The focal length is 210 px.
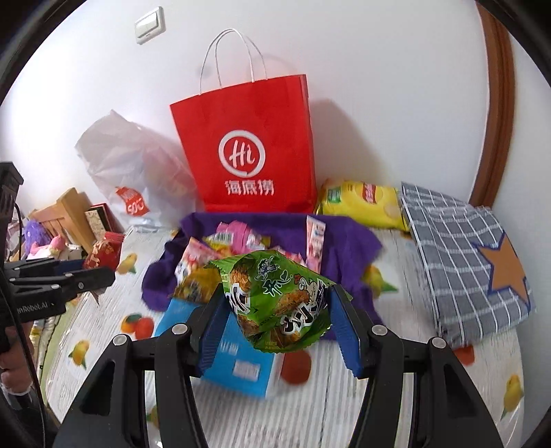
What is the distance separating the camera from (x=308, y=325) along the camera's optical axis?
0.10 metres

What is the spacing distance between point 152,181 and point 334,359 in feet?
1.44

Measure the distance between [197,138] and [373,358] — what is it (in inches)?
14.94

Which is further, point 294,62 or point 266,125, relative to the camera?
point 294,62

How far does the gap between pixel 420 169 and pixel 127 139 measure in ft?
2.10

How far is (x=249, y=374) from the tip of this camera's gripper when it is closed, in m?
0.11

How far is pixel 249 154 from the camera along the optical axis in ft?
1.08

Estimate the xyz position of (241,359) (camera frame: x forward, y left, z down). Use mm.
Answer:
(184, 38, 126)

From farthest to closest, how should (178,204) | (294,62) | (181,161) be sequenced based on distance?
(181,161) → (178,204) → (294,62)

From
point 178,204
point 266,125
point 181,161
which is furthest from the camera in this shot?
point 181,161

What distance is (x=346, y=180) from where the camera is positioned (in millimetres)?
430

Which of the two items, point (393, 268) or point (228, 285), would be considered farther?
point (393, 268)

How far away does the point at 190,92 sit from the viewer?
14.51 inches

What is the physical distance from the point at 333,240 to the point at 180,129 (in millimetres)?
333

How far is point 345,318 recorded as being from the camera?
0.08m

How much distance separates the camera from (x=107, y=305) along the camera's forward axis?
310 mm

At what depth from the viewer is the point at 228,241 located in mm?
319

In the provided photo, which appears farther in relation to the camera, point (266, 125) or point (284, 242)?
point (284, 242)

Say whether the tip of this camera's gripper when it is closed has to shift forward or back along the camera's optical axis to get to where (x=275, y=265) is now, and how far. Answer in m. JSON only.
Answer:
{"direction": "back", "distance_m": 0.020}

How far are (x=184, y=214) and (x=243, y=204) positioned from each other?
146 millimetres

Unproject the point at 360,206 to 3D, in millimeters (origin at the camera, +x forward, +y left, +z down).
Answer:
(377, -151, -52)

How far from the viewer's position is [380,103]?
0.33 metres

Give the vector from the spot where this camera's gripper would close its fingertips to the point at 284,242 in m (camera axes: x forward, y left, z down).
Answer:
(0.251, -0.007, -0.022)

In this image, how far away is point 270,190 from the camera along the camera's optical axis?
0.37 m

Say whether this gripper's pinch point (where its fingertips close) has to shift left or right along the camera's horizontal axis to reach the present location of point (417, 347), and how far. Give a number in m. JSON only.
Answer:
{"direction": "right", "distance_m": 0.055}

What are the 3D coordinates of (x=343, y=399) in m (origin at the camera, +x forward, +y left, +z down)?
(0.182, -0.073, 0.191)

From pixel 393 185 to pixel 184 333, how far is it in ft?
1.66
